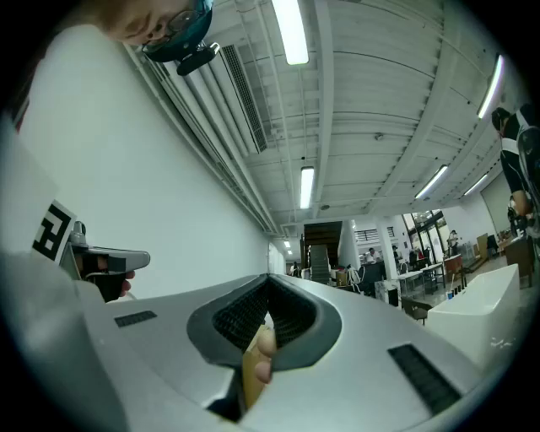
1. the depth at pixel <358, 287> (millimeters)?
Around 2120 mm.
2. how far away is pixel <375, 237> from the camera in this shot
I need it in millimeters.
It's 3996 mm away.
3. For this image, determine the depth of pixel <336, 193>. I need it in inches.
About 103.8 in from the camera.
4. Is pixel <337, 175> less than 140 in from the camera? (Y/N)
Y.
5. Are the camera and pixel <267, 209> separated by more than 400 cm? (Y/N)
N.
